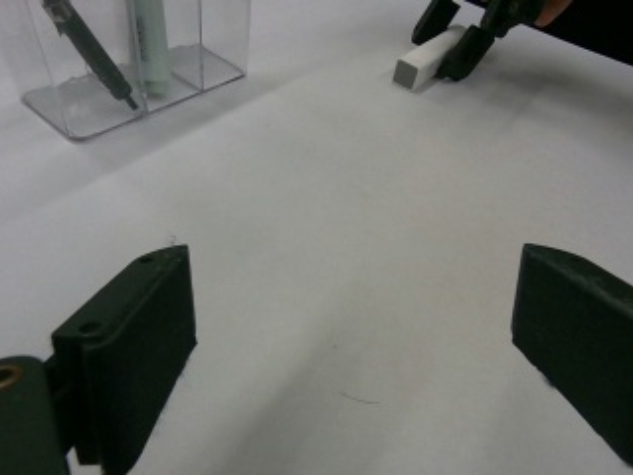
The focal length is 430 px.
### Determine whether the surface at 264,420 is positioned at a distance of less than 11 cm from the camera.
no

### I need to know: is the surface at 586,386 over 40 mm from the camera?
yes

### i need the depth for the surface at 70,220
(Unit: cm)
18.9 cm

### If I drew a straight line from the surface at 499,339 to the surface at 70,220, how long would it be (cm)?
19.4 cm

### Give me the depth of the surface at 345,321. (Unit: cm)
17.6 cm

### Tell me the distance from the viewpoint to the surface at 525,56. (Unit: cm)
39.9 cm

